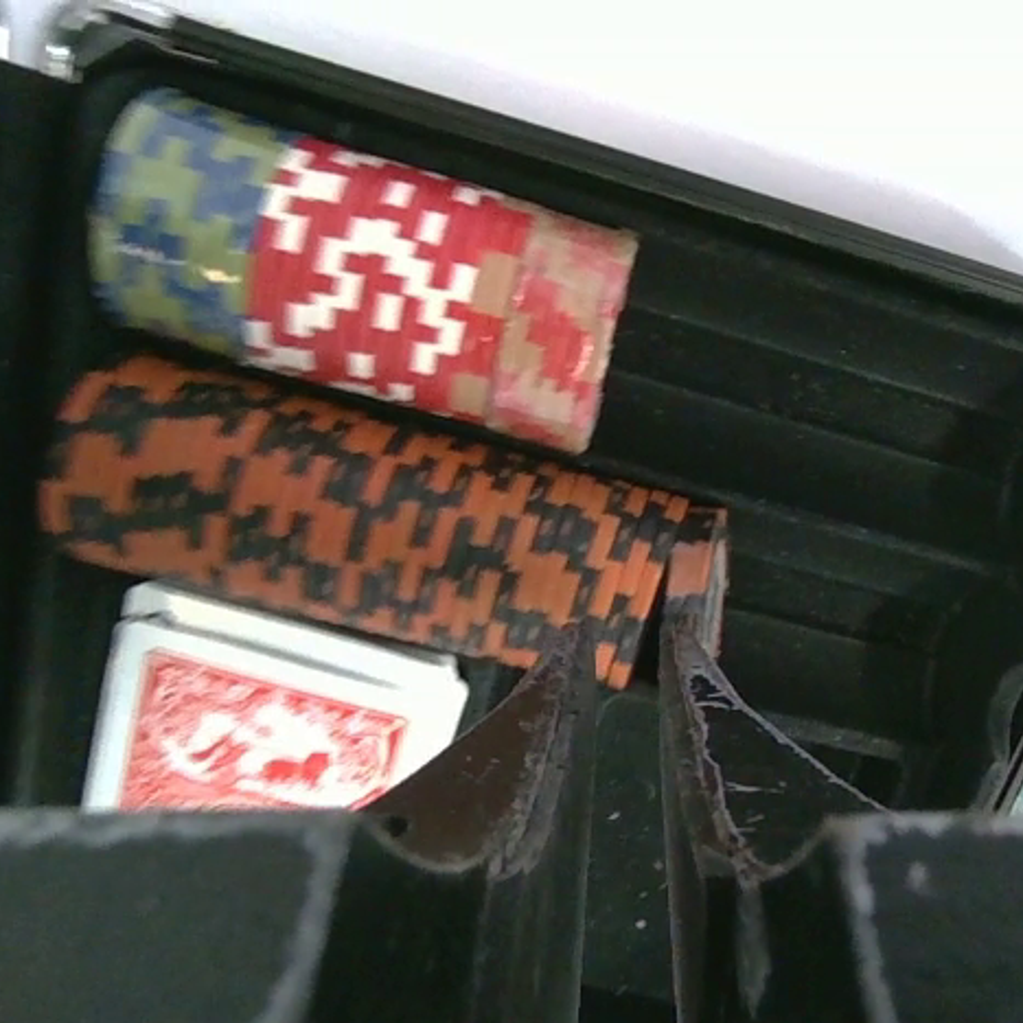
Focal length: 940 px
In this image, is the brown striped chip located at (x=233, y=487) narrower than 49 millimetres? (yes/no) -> Yes
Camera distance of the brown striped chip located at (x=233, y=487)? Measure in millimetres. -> 158 millimetres
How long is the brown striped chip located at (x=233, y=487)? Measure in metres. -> 0.103 metres
